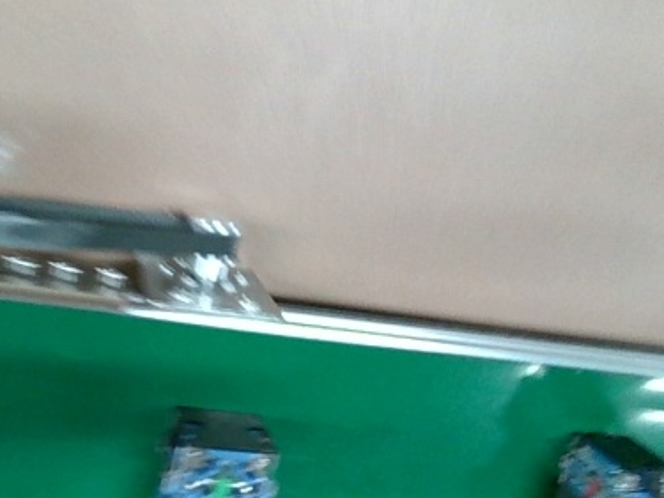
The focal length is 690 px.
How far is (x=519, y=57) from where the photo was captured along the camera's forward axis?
322 mm

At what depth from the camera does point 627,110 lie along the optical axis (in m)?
0.35

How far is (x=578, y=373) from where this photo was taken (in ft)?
0.96

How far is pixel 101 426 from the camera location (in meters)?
0.23

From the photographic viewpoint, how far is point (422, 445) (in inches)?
10.89

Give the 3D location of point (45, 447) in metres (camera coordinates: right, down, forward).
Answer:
(-0.101, 0.070, 0.229)

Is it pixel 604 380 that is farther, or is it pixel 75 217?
pixel 604 380

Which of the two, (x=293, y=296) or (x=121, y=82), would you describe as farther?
(x=293, y=296)

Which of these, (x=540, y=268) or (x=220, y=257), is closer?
(x=220, y=257)

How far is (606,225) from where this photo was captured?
362 millimetres

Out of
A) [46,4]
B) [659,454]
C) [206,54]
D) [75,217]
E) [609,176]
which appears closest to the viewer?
[75,217]

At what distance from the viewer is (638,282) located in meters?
0.38

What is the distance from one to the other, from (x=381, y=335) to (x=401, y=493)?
0.07 metres

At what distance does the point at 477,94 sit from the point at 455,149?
0.084 feet

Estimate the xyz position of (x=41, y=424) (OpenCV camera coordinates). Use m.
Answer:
(-0.101, 0.061, 0.226)

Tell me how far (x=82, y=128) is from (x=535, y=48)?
0.661ft

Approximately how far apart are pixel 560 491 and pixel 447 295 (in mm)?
102

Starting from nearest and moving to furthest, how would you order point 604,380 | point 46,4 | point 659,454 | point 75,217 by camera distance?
point 75,217 → point 46,4 → point 604,380 → point 659,454

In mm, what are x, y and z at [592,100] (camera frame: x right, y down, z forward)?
(121, -69, 339)

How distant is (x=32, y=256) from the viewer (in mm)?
224

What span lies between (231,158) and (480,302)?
14.6cm

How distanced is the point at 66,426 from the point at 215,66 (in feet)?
0.50

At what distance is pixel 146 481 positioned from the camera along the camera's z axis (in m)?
0.24
